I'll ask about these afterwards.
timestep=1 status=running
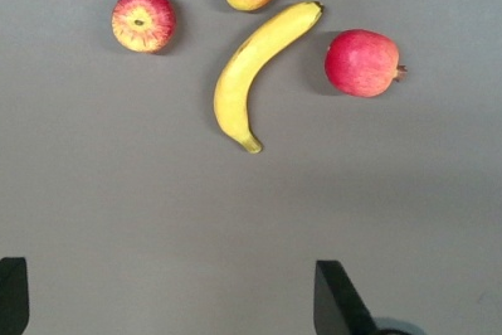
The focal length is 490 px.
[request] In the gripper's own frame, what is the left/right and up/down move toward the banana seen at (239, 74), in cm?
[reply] 5.3 centimetres right, 5.7 centimetres up
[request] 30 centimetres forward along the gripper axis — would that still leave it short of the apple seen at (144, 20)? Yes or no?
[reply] Yes
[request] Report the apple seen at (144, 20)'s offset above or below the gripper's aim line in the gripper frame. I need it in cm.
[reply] 11.7 centimetres up
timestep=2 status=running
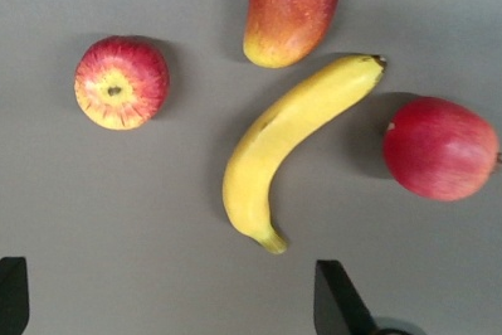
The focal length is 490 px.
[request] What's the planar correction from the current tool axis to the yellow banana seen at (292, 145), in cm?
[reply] 8.2 centimetres right, 0.7 centimetres up
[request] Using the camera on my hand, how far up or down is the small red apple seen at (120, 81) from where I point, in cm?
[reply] 6.0 centimetres up
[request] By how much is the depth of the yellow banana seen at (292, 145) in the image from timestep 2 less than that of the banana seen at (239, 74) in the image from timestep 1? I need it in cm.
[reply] 17.2 centimetres
